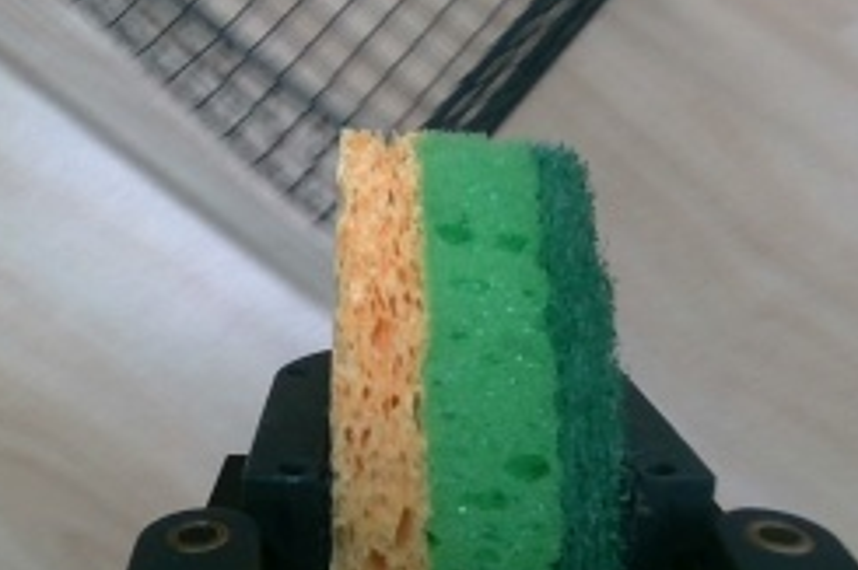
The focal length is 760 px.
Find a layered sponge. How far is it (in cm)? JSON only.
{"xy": [478, 431], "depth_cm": 7.1}
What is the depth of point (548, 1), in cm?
24.7
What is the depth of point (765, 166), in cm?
24.3
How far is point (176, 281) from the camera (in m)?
0.223
